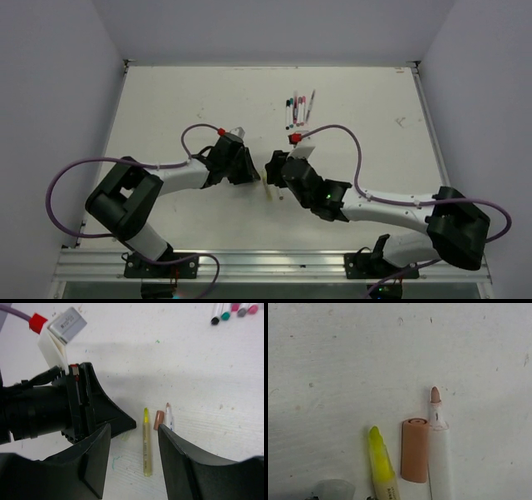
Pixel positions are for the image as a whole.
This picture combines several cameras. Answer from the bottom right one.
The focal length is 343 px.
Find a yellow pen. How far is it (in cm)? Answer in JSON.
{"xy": [384, 478], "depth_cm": 16.0}
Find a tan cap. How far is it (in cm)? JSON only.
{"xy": [415, 449], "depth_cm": 16.4}
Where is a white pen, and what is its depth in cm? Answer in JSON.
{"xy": [441, 496], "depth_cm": 18.7}
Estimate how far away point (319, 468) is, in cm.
14.7
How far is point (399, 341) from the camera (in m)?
0.15
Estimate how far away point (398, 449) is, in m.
0.17
